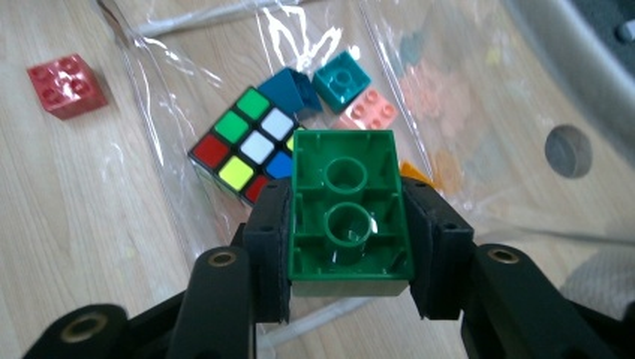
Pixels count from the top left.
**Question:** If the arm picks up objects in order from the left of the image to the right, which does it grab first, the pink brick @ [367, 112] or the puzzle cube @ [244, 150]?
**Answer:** the puzzle cube

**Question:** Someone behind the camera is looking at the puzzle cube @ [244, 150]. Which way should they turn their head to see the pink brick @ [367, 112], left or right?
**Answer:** right

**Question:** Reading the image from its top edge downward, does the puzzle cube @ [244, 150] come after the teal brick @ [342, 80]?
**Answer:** yes

